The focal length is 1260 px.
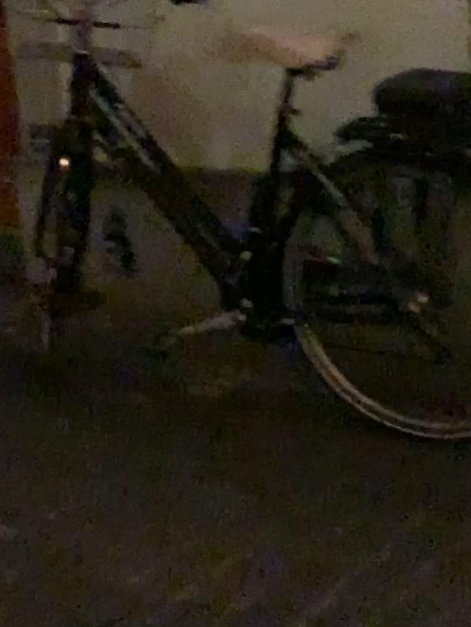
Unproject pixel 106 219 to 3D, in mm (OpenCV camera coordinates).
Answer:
(-366, -268, 3609)

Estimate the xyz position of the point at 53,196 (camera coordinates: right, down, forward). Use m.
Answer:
(-0.52, -0.34, 3.66)

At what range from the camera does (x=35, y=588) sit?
93.0 inches

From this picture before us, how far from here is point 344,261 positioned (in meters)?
3.09

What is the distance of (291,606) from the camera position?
225cm

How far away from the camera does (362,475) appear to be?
2.76 m

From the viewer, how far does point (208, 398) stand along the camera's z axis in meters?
3.23

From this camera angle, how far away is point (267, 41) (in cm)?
267

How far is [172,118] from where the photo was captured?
3341 mm

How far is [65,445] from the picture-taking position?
9.83ft

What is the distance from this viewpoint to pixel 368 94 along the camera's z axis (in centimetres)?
277
